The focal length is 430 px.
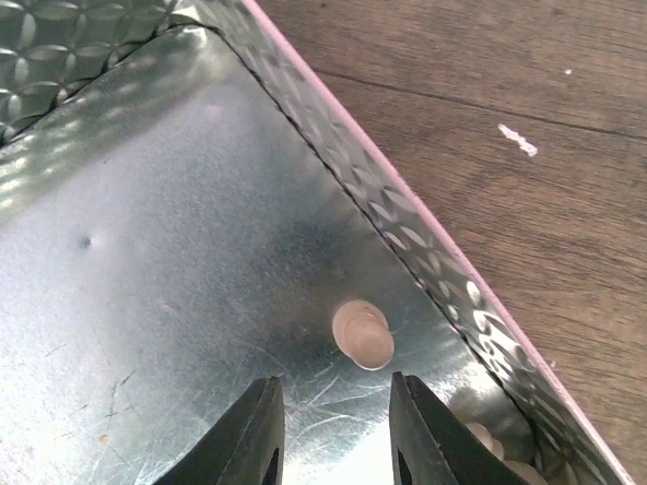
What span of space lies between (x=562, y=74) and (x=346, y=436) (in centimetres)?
13.4

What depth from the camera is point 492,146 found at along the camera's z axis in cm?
13.5

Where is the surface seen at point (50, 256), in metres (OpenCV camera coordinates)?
(-0.079, 0.004, 0.124)

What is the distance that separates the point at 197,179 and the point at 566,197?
11.6cm

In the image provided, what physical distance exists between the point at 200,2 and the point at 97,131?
0.048 meters

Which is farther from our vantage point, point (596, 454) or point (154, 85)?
point (154, 85)

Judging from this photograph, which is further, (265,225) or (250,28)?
(265,225)

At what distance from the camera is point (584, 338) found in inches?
5.26

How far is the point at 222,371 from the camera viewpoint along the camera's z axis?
12.5 centimetres

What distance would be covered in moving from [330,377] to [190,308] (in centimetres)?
4.6

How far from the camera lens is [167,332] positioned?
4.91 inches

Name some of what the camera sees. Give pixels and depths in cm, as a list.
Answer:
- tray wall (419, 243): 10.0 cm

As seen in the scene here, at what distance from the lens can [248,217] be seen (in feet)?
0.420

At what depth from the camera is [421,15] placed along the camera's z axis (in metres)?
0.136

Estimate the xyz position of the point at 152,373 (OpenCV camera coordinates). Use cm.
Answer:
(-4.9, 3.8, 12.4)

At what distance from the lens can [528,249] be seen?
0.134 meters

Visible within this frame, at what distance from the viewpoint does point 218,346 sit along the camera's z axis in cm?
12.5
